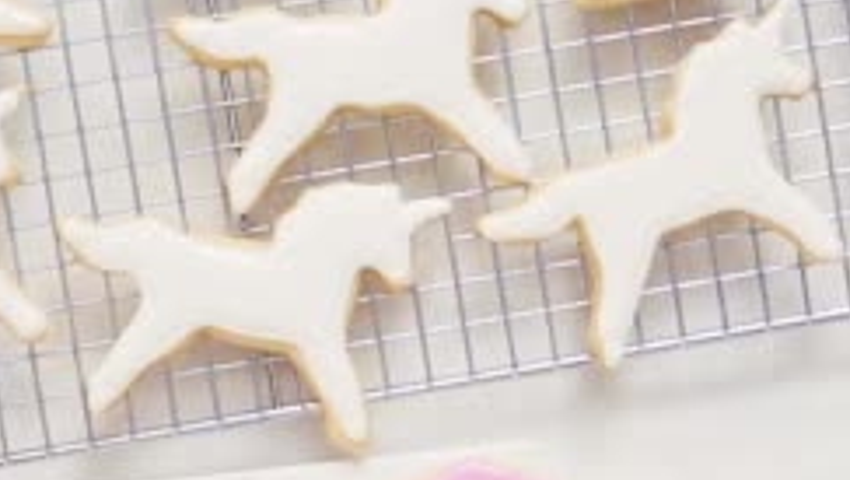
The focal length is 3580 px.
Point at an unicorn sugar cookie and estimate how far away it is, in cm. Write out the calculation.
Position in the image: (260, 289)
Endpoints: (82, 261), (411, 271)
Apparent span = √((411 - 82)² + (271 - 261)²) = 329 px
Actual span ≈ 9.2 cm
Depth = focal length · actual span / apparent span = 3580 · 9.2 / 329 = 100.1 cm
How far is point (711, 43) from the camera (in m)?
0.997
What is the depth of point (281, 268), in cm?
99.7
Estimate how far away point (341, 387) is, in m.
1.001
